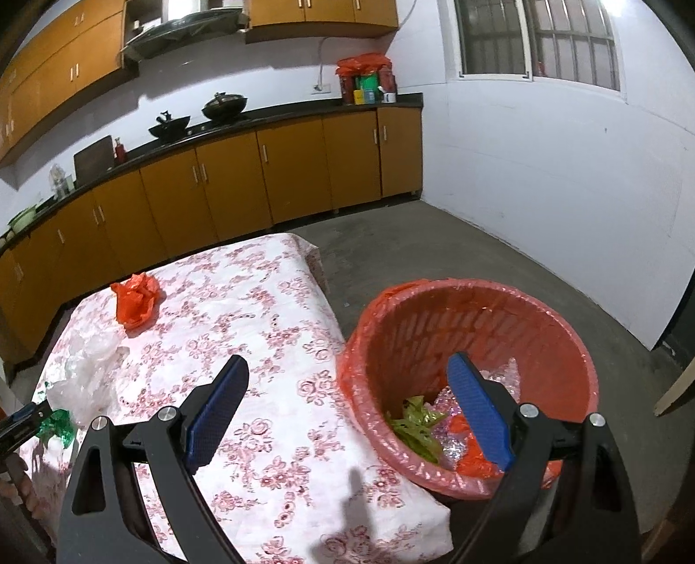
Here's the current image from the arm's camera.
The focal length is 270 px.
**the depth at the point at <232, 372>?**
around 9.6 cm

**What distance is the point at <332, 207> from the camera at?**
around 182.7 cm

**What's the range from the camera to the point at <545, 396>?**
around 25.8 cm

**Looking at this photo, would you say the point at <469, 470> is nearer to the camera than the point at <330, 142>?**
yes

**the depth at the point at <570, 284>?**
around 104.8 cm

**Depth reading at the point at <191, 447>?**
around 5.8 cm

